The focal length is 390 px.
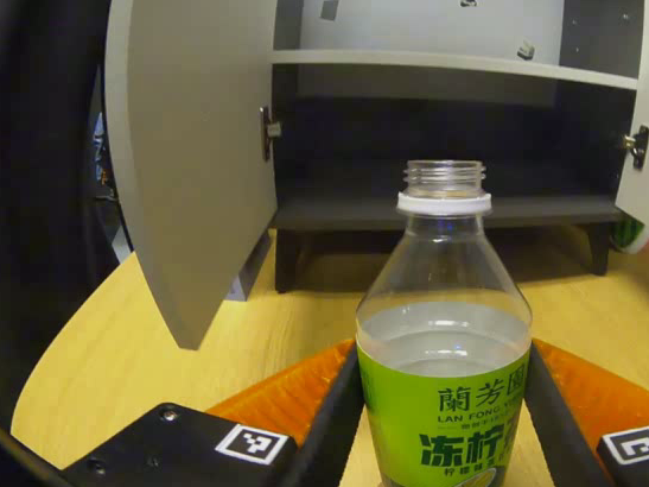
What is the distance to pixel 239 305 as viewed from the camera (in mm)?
470

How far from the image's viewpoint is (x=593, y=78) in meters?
0.312

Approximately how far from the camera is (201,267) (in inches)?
9.58

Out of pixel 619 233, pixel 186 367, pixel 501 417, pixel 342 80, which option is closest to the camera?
pixel 501 417

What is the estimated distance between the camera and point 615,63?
0.356m

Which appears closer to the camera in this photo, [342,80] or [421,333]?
[421,333]

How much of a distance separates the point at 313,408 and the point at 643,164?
0.462 m

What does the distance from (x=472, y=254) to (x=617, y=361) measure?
0.342m

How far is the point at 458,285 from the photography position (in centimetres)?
11.3

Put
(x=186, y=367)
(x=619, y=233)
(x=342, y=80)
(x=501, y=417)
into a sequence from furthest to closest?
1. (x=342, y=80)
2. (x=619, y=233)
3. (x=186, y=367)
4. (x=501, y=417)

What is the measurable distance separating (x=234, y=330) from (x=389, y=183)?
0.307 meters

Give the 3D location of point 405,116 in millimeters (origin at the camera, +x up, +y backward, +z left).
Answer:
(241, -593, -129)

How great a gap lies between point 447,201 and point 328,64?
549 millimetres

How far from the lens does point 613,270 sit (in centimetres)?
43.4

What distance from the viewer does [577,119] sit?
46.8cm

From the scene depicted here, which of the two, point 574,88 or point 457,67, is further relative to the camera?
point 574,88

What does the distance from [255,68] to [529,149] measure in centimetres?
52.0

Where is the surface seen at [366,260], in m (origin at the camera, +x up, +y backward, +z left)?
(-0.028, -0.543, -0.059)

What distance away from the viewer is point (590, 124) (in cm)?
43.3

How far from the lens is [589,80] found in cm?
31.5

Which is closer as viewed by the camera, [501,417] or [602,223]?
[501,417]

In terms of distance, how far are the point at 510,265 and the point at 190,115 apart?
0.463m

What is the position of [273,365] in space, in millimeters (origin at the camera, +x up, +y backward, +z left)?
(-142, -378, 60)
